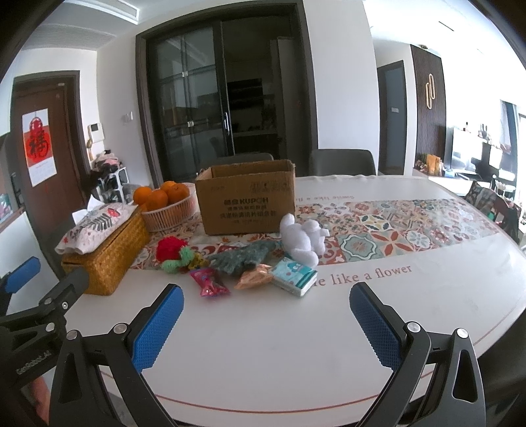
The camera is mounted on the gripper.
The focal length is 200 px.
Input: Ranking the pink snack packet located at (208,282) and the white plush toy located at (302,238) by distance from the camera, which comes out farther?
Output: Measured from the camera, the farther of the pink snack packet located at (208,282) and the white plush toy located at (302,238) is the white plush toy.
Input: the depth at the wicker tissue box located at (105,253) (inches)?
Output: The camera is separated from the wicker tissue box located at (105,253) by 13.1 inches.
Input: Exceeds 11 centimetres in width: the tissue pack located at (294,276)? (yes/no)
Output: No.
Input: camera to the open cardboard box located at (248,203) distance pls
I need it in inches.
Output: Looking through the camera, the open cardboard box located at (248,203) is about 18.2 inches away.
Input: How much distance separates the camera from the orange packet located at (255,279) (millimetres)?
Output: The orange packet located at (255,279) appears at a camera distance of 327 millimetres.
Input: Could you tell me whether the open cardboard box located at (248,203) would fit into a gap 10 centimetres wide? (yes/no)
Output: No.
